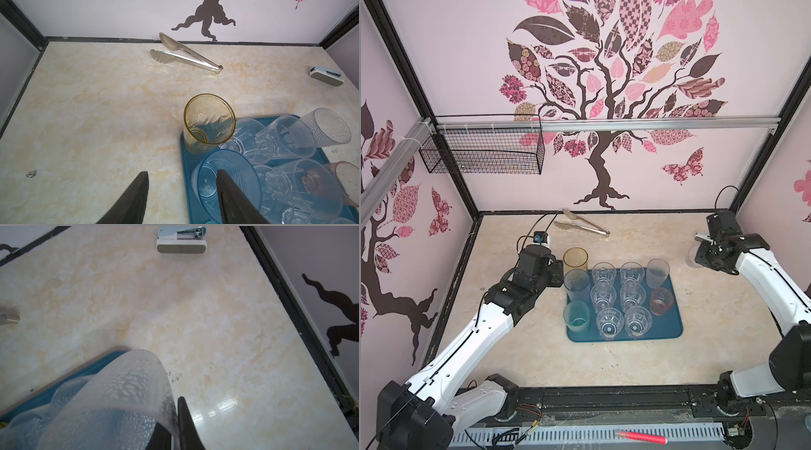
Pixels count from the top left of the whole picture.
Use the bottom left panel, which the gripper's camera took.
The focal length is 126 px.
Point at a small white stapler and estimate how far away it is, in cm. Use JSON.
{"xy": [181, 240], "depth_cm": 25.5}
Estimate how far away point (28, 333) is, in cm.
29.6
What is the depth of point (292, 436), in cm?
24.4
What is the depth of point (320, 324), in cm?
27.5
